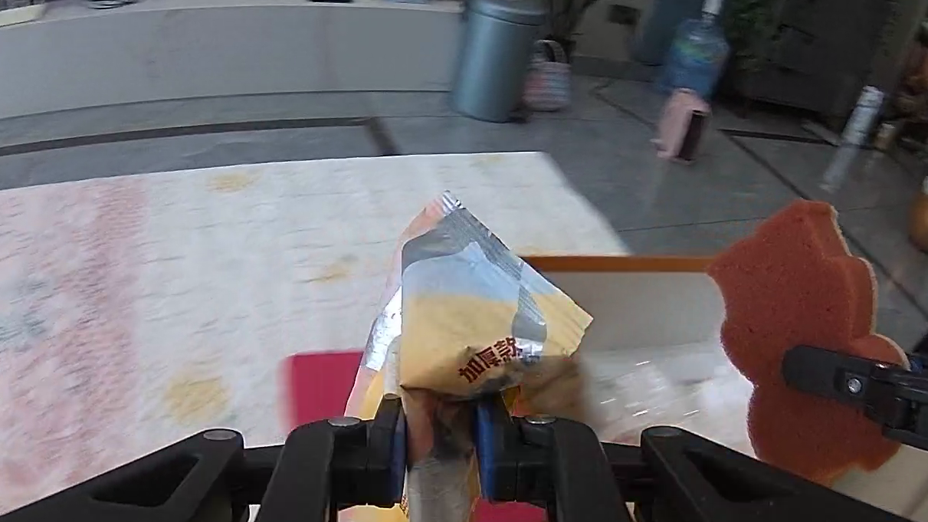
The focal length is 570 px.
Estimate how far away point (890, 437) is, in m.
0.14
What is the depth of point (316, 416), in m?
0.27
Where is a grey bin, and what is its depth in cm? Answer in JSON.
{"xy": [502, 26], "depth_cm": 164.0}
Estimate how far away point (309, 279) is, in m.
0.51
